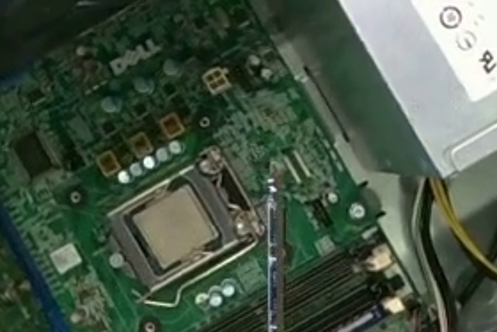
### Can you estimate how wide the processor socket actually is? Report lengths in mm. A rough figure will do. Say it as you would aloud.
forty-seven millimetres

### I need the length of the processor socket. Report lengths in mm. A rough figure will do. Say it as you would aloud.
sixty-seven millimetres

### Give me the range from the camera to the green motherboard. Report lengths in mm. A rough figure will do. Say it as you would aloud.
three hundred fifty-three millimetres

